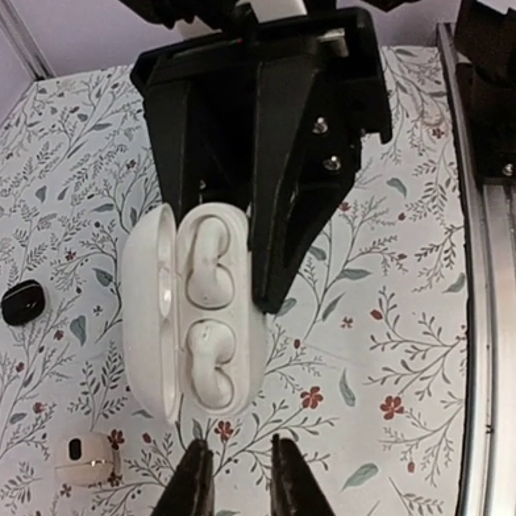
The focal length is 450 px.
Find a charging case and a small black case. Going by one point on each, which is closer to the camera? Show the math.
Charging case: pixel (161, 316), depth ≈ 12.1 cm
Small black case: pixel (24, 300), depth ≈ 42.9 cm
Compare the depths: 12.1 < 42.9
Answer: charging case
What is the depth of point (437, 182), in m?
0.417
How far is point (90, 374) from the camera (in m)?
0.386
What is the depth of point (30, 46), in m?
0.758
